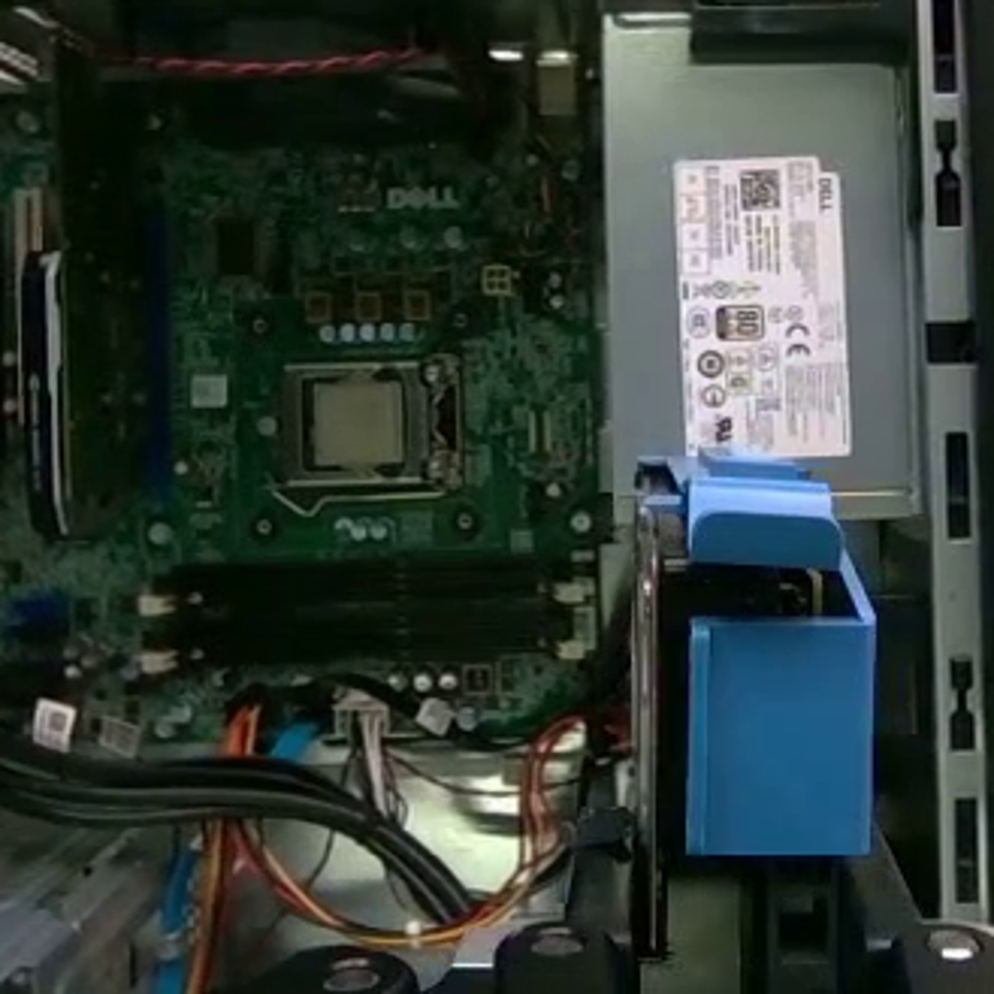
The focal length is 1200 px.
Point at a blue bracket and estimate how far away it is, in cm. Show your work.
Position in the image: (777, 687)
Edge pixels: (690, 658), (874, 652)
Size in pixels = sqrt((874 - 690)^2 + (658 - 652)^2) = 184 px
Actual size ≈ 1.9 cm
Distance from the camera = focal length * actual size / size in pixels = 1200 * 1.9 / 184 = 12.4 cm
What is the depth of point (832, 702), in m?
0.125
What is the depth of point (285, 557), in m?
0.441
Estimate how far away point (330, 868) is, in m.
0.458
